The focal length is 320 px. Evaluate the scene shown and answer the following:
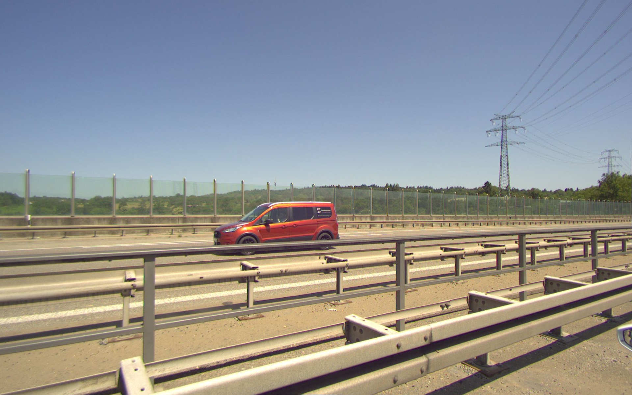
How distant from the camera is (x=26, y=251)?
11.5m

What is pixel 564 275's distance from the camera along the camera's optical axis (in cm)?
640

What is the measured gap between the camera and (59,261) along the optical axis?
9074 millimetres

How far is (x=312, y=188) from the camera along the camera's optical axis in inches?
1065

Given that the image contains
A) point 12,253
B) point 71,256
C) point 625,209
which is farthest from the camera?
point 625,209

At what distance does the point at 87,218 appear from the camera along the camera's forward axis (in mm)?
18859

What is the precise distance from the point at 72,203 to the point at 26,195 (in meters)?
2.07

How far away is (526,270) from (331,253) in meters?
5.57

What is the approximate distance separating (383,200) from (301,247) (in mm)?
20337

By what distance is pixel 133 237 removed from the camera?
17.7m

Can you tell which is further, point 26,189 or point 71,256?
point 26,189

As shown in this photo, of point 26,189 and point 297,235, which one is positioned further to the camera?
point 26,189

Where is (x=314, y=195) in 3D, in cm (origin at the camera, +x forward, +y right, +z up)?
(2683, -34, 33)

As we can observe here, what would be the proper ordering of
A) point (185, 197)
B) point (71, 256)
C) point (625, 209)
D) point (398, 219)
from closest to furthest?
1. point (71, 256)
2. point (185, 197)
3. point (398, 219)
4. point (625, 209)

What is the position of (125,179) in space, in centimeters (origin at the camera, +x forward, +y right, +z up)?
(2002, -1189, 121)

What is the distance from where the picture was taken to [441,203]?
114 ft

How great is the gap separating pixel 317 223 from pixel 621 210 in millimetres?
76043

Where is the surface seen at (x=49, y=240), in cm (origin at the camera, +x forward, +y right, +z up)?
(1589, -1319, -192)

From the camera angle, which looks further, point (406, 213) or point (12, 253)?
point (406, 213)

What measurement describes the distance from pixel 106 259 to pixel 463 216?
35406 millimetres

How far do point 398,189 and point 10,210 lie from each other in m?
28.5

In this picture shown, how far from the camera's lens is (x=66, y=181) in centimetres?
1845

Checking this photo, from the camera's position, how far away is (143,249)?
39.5ft
